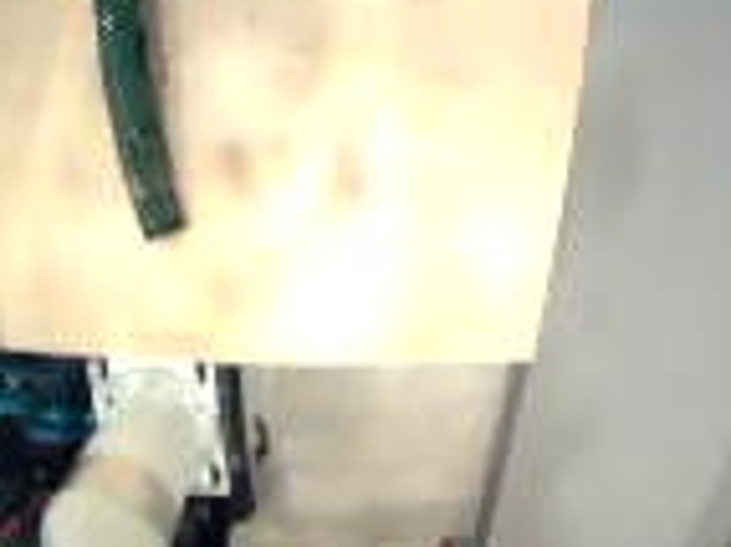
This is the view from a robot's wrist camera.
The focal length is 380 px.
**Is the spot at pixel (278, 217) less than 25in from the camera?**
Yes

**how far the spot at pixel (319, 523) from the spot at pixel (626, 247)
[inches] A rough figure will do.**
approx 55in

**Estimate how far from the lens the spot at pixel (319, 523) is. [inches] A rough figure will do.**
Maybe 51in.

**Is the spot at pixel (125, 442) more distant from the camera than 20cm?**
Yes

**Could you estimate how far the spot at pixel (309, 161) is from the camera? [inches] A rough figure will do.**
Depth: 12in.

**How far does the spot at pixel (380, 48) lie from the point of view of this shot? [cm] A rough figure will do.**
Looks like 29cm.

